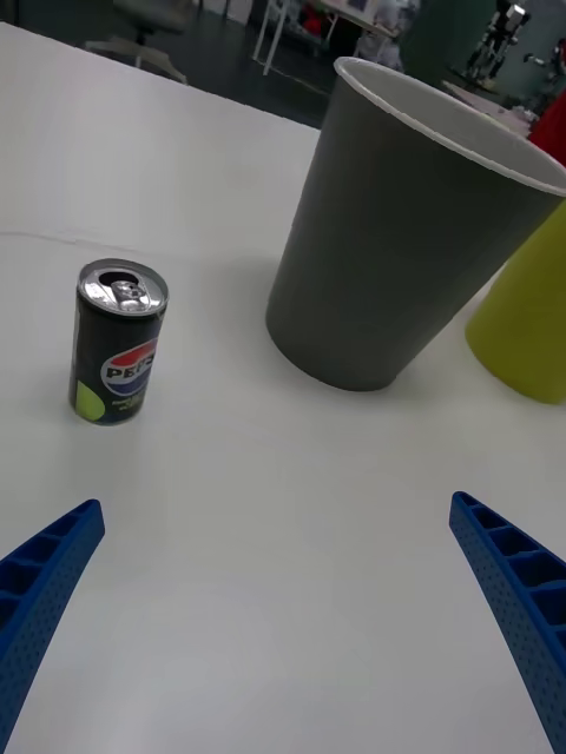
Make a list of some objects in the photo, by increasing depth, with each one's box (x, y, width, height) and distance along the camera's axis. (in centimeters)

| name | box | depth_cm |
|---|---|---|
| black pepsi can | [70, 258, 99, 166] | 26.4 |
| gray cup | [266, 58, 300, 333] | 30.5 |
| yellow cup | [466, 201, 100, 203] | 53.1 |
| gray office chair | [85, 0, 106, 84] | 280.9 |

